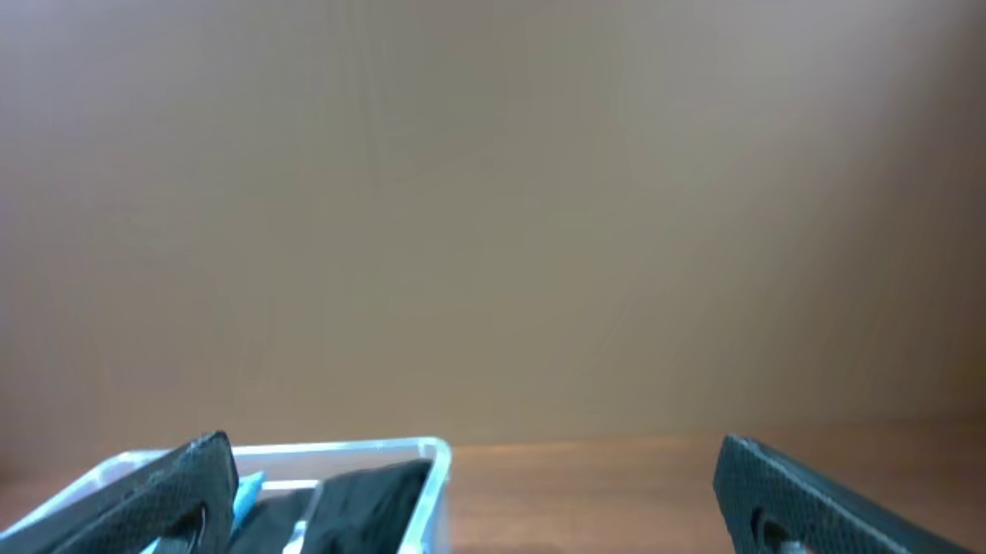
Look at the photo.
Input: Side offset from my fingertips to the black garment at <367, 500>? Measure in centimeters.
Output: 10.2 left
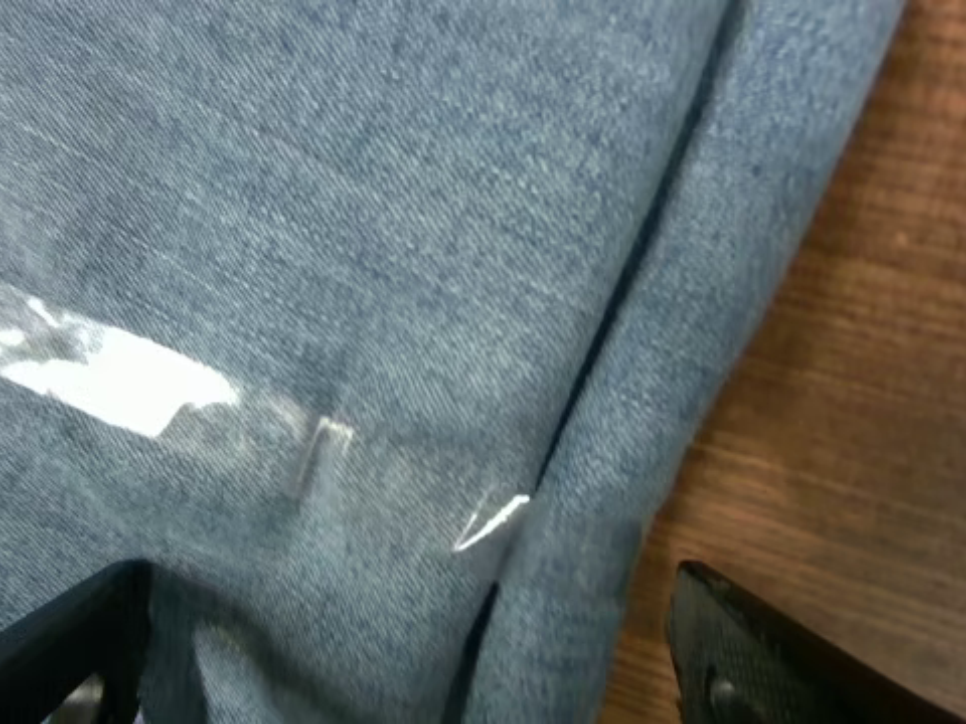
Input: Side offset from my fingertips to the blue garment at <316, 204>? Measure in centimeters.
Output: 1.3 left
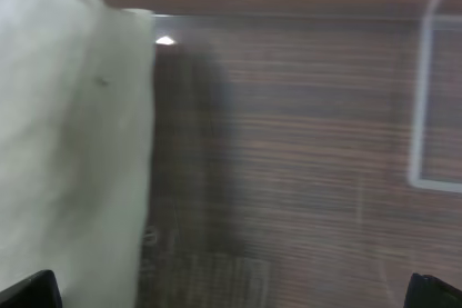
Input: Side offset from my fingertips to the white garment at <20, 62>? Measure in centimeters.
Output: 6.9 left
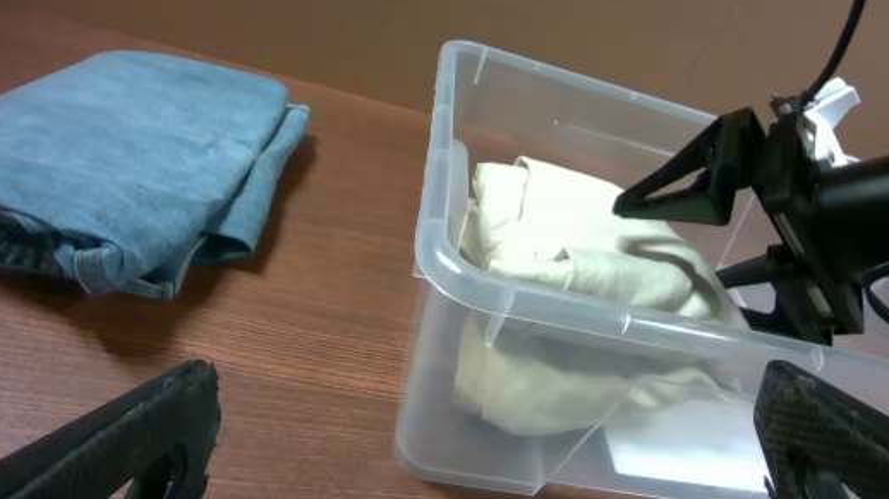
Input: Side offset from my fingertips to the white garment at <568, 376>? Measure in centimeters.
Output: 3.1 right
